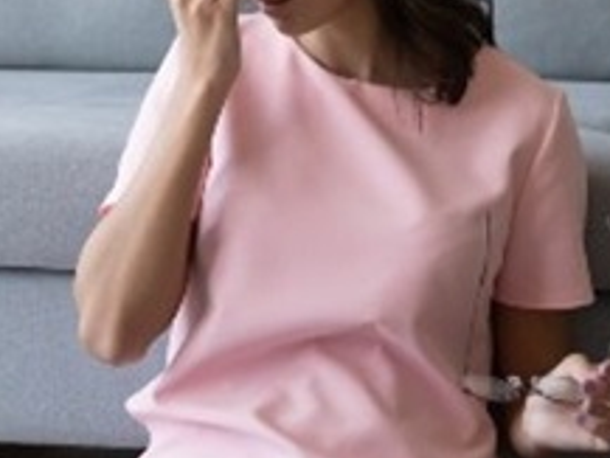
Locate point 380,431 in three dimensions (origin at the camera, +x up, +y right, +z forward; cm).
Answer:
(-16, 6, 212)

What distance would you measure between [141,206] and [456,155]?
264 millimetres

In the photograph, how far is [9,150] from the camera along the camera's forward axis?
2.50 meters

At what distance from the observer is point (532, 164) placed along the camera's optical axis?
2224 millimetres

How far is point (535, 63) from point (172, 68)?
95 cm

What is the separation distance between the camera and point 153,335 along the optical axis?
2146 millimetres

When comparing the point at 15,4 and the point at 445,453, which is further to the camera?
the point at 15,4

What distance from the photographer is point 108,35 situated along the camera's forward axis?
309 cm

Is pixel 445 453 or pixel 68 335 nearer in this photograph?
pixel 445 453

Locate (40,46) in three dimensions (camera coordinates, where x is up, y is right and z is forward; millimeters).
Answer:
(207, -299, 3104)

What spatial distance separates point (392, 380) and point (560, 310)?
18 centimetres

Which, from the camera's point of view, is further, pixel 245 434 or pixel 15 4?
pixel 15 4

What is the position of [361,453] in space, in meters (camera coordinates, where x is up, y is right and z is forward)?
(-0.17, 0.04, 2.11)

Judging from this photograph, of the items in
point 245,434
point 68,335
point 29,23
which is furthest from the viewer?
point 29,23

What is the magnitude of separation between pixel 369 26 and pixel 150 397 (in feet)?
1.14

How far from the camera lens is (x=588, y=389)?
81.5 inches

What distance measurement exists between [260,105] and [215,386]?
229 mm

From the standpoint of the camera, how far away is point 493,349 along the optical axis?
2.29 meters

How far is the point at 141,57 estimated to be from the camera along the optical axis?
3.09m

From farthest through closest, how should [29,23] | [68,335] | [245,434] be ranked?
[29,23]
[68,335]
[245,434]

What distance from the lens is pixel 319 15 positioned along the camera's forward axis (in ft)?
7.04

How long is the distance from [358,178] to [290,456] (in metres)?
0.24

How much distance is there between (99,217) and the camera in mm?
2405
